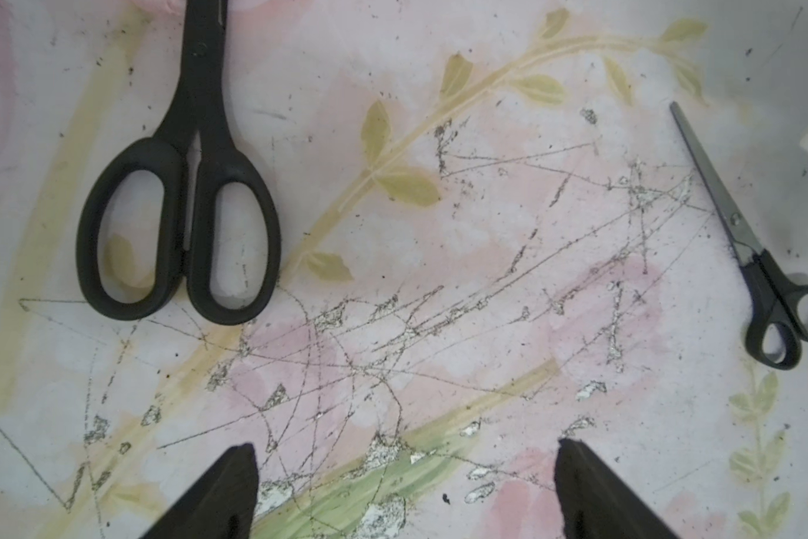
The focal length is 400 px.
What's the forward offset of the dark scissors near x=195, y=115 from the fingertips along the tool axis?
0.096 meters more.
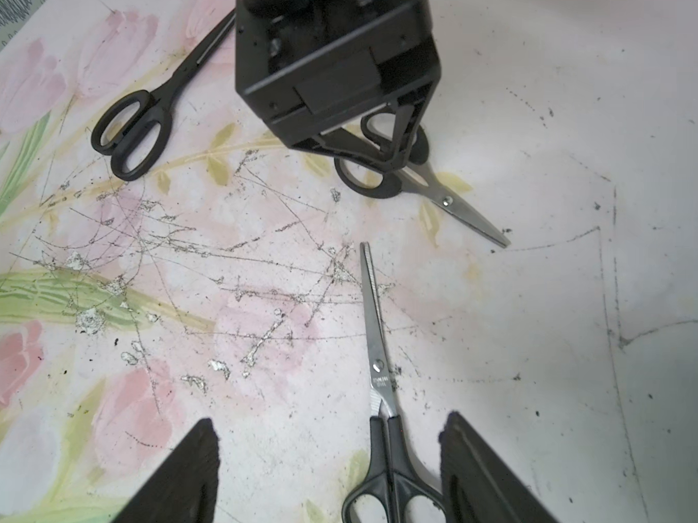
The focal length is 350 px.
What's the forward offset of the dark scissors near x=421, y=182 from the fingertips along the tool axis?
0.145 meters more.
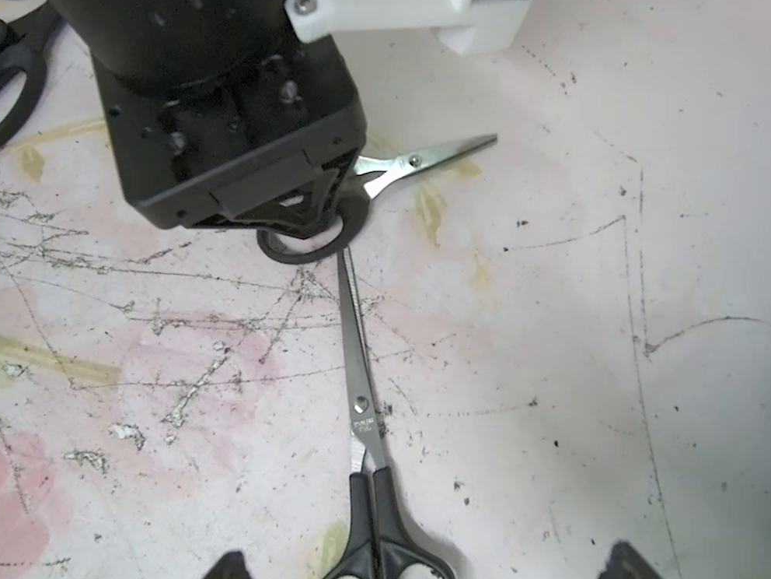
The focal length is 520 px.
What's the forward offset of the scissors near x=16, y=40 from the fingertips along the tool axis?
0.241 meters more.
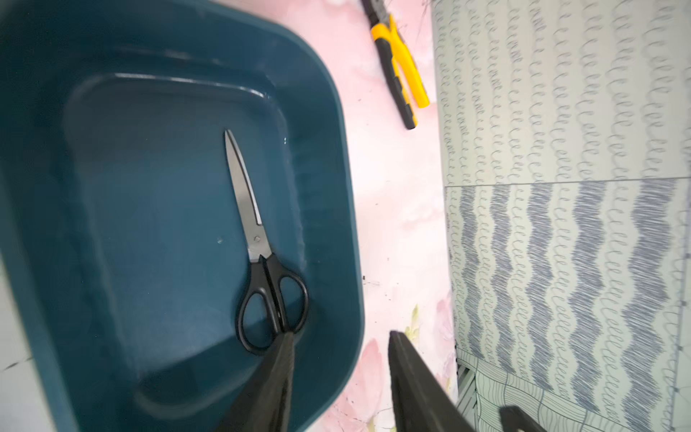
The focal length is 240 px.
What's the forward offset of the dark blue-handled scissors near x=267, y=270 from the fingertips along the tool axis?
0.091 meters more.
